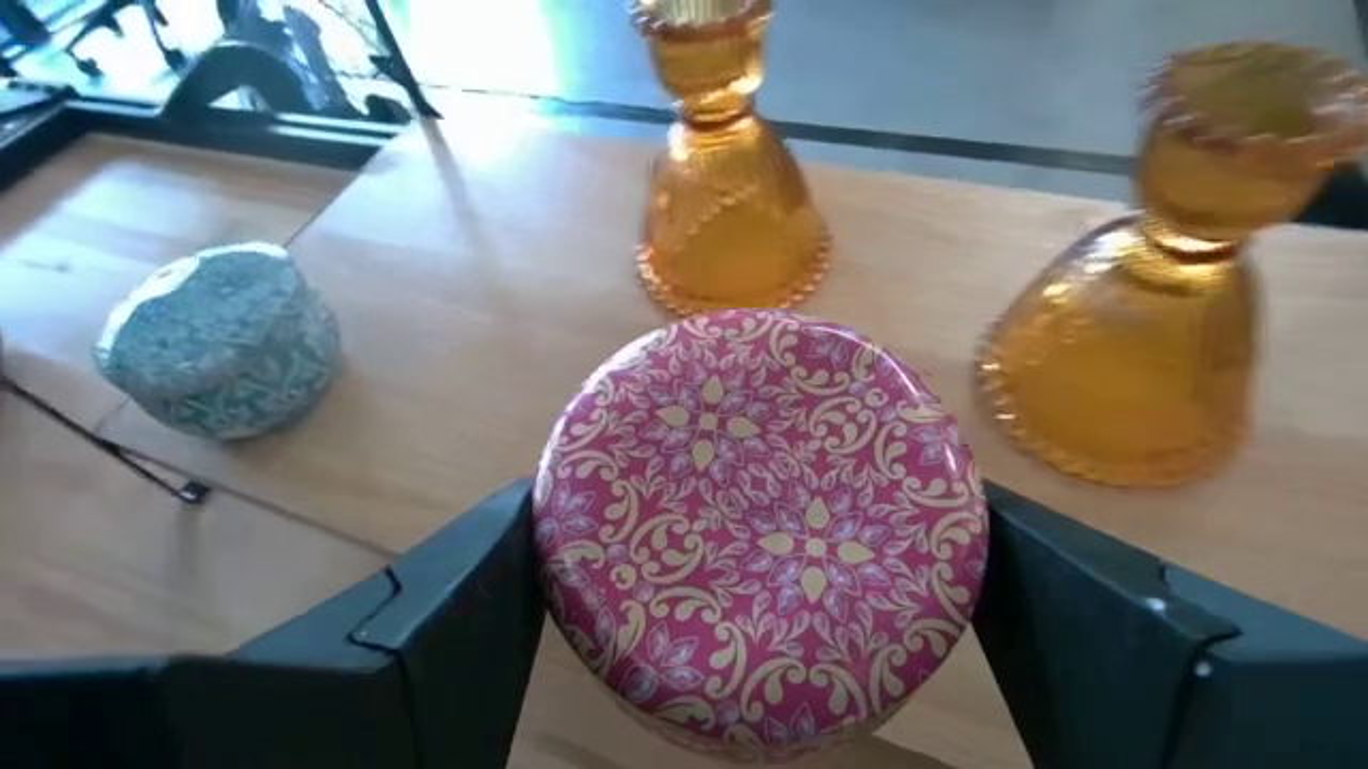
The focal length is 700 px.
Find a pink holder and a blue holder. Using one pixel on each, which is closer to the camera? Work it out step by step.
Pink holder: at (762, 524), depth ≈ 8.6 cm
Blue holder: at (221, 338), depth ≈ 19.8 cm
Comparison: 8.6 < 19.8
Closer to the camera: pink holder
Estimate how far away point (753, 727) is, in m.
0.076
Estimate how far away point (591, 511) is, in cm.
8.8
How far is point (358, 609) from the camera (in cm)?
6.5
